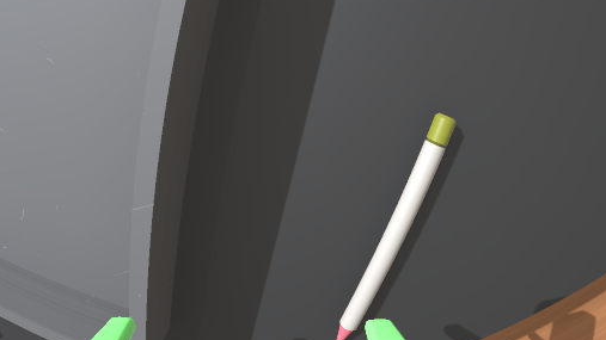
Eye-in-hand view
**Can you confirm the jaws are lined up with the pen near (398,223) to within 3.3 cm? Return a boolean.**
False

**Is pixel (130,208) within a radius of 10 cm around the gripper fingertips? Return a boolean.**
True

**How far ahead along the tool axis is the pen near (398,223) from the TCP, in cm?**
About 3.5 cm

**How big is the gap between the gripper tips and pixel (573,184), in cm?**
About 13.3 cm

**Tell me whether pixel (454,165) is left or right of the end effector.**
Right

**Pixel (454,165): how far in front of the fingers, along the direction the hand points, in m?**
About 0.041 m

